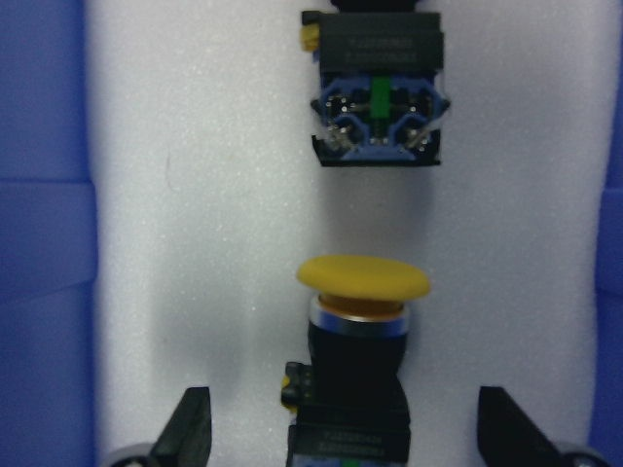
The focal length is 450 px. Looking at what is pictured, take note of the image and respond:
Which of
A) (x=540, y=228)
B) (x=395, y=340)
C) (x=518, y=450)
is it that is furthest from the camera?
(x=540, y=228)

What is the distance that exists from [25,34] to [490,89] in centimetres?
13.7

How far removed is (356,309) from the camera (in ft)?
0.420

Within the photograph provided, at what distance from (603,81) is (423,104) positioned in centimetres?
6.8

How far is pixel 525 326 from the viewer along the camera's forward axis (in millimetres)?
151

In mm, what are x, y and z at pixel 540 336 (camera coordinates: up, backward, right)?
(-34, -151, 76)

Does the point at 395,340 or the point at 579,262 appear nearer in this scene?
the point at 395,340

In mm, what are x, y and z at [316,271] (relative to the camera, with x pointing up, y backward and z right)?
(-11, -133, 1)

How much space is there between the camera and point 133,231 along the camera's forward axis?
0.498 feet

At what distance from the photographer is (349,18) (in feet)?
0.381

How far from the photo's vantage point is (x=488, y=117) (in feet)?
0.477

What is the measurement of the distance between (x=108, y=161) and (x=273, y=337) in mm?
81

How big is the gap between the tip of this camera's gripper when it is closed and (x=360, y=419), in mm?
36

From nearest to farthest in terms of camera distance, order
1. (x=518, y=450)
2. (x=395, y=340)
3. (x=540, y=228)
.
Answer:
1. (x=518, y=450)
2. (x=395, y=340)
3. (x=540, y=228)

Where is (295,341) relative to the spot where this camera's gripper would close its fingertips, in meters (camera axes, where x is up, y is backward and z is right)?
(0.021, 0.006, -0.019)

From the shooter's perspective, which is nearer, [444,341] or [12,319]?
[12,319]

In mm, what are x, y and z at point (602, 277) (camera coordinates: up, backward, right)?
(-14, -146, 93)

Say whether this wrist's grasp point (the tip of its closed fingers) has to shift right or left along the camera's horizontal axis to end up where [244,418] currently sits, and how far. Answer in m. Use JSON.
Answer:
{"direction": "left", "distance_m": 0.036}

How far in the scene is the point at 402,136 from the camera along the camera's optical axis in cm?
12.1

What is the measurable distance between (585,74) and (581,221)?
0.047 m

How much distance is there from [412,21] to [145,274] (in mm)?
113

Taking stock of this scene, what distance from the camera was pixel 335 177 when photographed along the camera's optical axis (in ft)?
0.488

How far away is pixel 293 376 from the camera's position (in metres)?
0.138

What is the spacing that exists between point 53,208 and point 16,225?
1.5cm

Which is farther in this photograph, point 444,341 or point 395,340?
point 444,341

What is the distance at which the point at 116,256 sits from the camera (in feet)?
0.501
